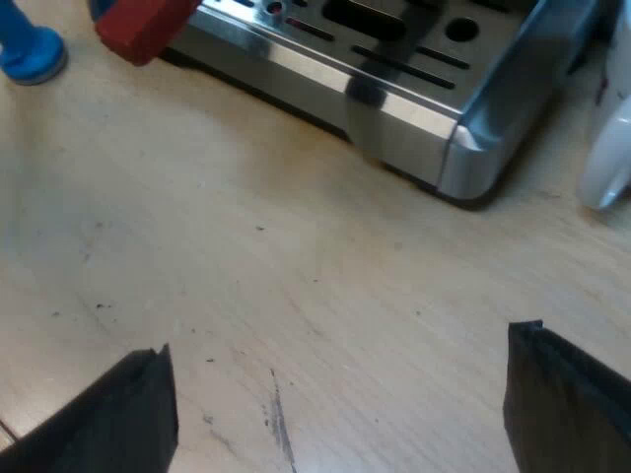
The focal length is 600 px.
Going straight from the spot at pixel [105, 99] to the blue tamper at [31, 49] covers 69 millimetres.
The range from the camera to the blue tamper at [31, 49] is 448 millimetres.
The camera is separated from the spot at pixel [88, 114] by 436 millimetres.
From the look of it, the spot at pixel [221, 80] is 433 millimetres from the camera.
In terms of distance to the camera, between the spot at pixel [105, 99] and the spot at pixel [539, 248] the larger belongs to the spot at pixel [105, 99].
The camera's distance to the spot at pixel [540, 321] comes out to 319 millimetres.
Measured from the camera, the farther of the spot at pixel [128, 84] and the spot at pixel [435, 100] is the spot at pixel [128, 84].
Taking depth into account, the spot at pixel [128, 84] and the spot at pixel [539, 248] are 309 millimetres apart.
